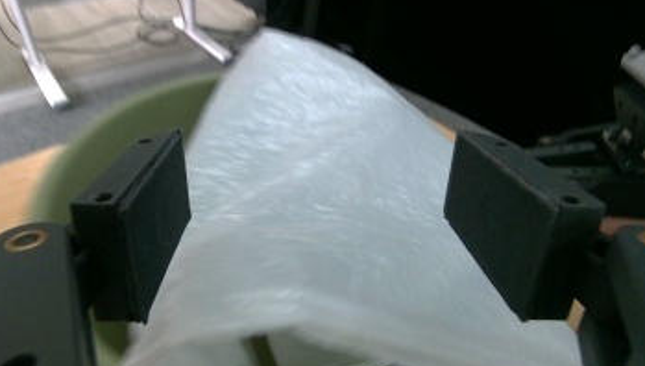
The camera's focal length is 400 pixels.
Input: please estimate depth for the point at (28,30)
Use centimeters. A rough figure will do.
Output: The depth is 149 cm.
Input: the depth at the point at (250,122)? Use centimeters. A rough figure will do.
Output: Looks like 21 cm.
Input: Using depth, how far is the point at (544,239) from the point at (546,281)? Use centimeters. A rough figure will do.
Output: ~1 cm
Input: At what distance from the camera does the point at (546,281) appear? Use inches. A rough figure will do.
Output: 3 in, roughly.
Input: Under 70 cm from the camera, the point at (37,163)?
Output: Yes.
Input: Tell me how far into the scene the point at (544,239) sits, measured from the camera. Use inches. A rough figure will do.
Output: 3 in, roughly.
